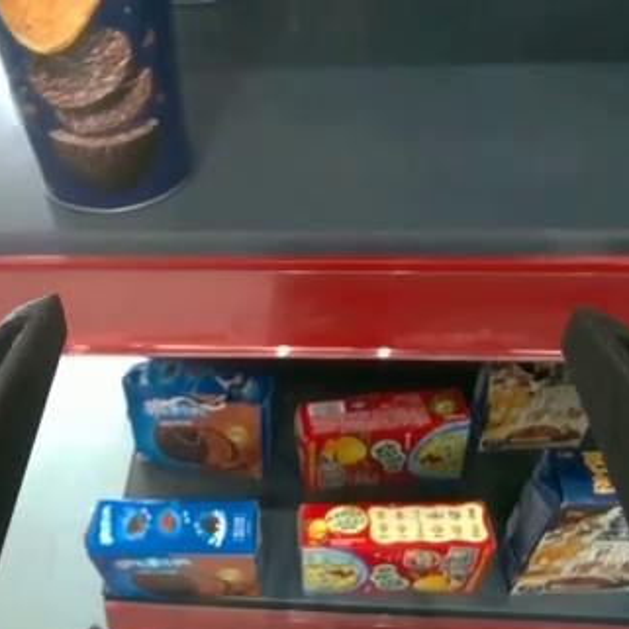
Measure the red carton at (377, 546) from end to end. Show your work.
Actual span ≈ 14.9 cm
Edges: (300, 546), (494, 546)
Span in the image = 494 - 300 = 194 px
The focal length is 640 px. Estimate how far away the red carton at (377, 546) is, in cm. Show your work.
Depth = focal length · actual span / span in the image = 640 · 14.9 / 194 = 49.2 cm
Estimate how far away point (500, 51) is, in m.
0.321
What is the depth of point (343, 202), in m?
0.250
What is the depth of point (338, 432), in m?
0.555
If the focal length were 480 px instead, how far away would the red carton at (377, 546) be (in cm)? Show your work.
Depth = focal length · actual span / span in the image = 480 · 14.9 / 194 = 36.9 cm
